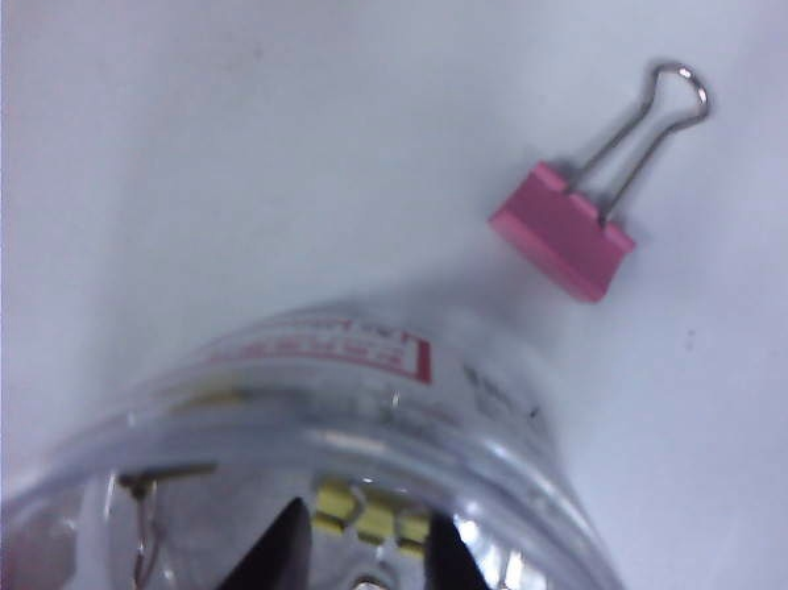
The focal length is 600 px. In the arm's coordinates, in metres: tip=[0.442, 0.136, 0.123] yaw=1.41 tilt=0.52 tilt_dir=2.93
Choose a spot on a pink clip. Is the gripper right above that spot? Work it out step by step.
Pink clip: at (564, 228)
Spot straight below the gripper: (379, 470)
Gap right in the image ≈ 0.034 m
Gap up in the image ≈ 0.045 m
Image right, in the arm's axes = (cos(yaw), sin(yaw)) = (cos(1.41), sin(1.41)) = (0.160, 0.987)
Image up, in the arm's axes = (-sin(yaw), cos(yaw)) = (-0.987, 0.160)
Move = gap right × image right + gap up × image up = 0.034 × (0.160, 0.987) + 0.045 × (-0.987, 0.160) = (-0.039, 0.041) m
Goal = tip + move = (0.442, 0.136) + (-0.039, 0.041) = (0.403, 0.177) m
Distance to move = √((-0.039)² + 0.041²) = 0.057 m
Lined up (within 0.02 m)? 0.057 ≥ 0.02, so no
